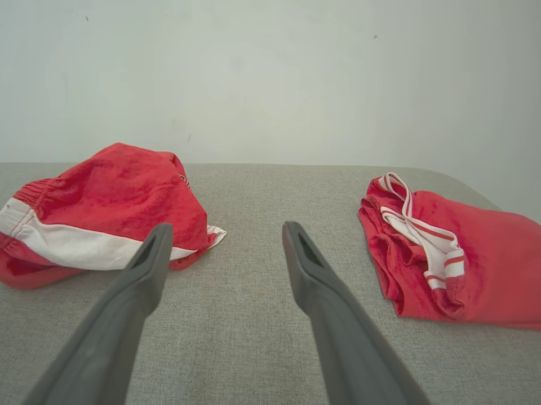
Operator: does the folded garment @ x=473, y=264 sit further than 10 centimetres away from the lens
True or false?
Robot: True
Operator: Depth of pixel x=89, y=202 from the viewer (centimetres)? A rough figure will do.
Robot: Looks like 20 centimetres.
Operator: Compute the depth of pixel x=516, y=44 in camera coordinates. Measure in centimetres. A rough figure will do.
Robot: The camera is 58 centimetres from pixel x=516, y=44.
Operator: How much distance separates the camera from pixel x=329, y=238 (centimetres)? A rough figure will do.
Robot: Close to 29 centimetres.
